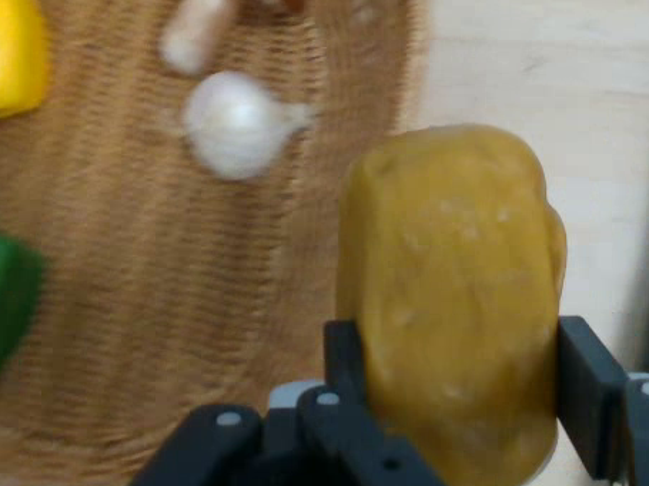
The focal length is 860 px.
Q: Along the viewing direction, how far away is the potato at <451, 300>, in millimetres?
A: 178 millimetres
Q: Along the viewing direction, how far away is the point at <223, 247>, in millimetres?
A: 409 millimetres
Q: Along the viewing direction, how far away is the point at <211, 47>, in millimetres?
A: 413 millimetres
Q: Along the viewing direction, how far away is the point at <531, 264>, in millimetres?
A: 180 millimetres
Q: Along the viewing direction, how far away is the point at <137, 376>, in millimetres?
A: 395 millimetres
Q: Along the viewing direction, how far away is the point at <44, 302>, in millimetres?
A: 403 millimetres
